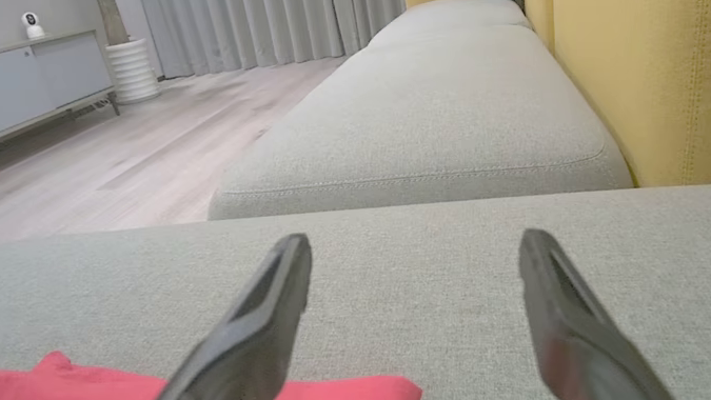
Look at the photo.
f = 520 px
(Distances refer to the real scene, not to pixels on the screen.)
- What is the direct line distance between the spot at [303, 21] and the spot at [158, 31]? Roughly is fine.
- They're about 45 in apart.
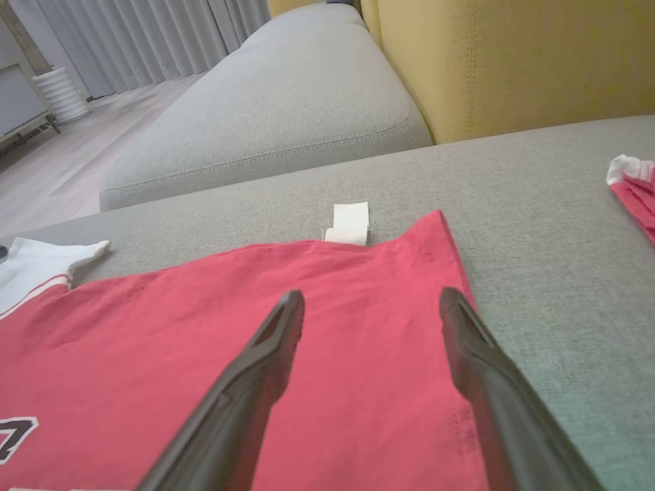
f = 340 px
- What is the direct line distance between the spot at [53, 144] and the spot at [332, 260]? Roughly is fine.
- They're about 119 in apart.
